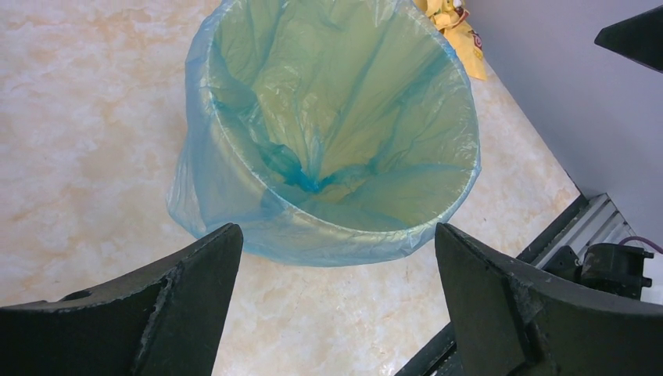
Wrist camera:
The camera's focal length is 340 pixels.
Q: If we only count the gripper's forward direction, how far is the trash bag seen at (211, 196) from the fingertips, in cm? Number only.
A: 8.5
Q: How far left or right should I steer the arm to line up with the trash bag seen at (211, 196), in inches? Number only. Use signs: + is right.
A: -3.9
